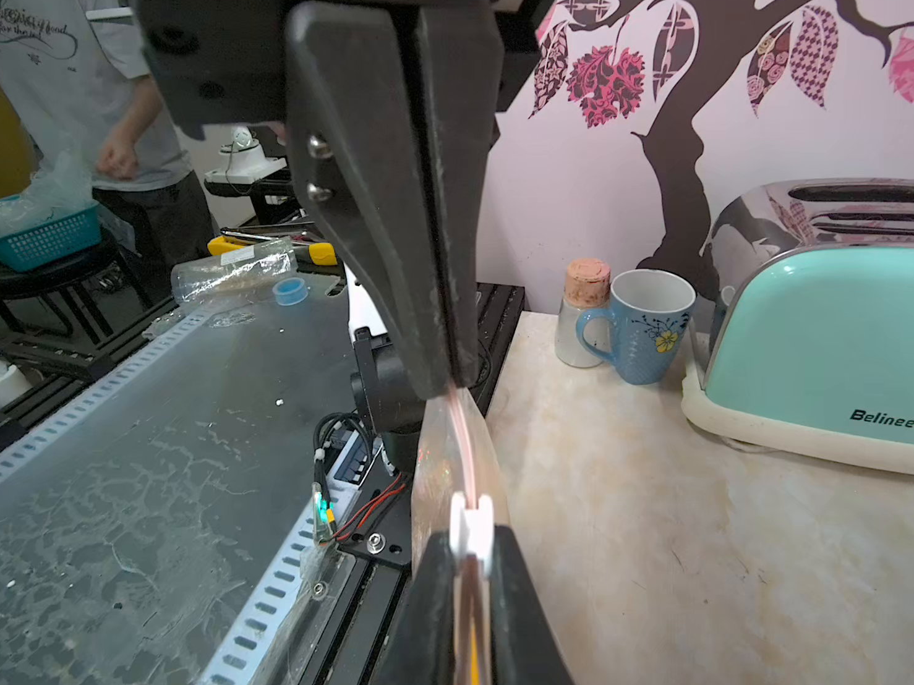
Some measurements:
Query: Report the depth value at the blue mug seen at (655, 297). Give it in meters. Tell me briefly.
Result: Roughly 0.453 m from the viewpoint.
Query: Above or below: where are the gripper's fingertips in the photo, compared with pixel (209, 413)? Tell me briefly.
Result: The gripper's fingertips appear below pixel (209, 413) in the photo.
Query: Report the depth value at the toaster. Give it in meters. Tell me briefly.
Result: Roughly 0.315 m from the viewpoint.
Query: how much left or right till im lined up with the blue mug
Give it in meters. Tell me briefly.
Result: Estimate: 0.195 m to the right.
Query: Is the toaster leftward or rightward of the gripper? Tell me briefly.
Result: Right for the toaster.
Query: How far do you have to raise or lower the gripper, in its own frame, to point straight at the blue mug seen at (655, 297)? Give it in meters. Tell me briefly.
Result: Move the gripper 0.095 m down.
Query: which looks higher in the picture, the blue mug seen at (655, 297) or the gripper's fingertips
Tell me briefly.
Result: In the picture, the blue mug seen at (655, 297) appears higher than the gripper's fingertips.
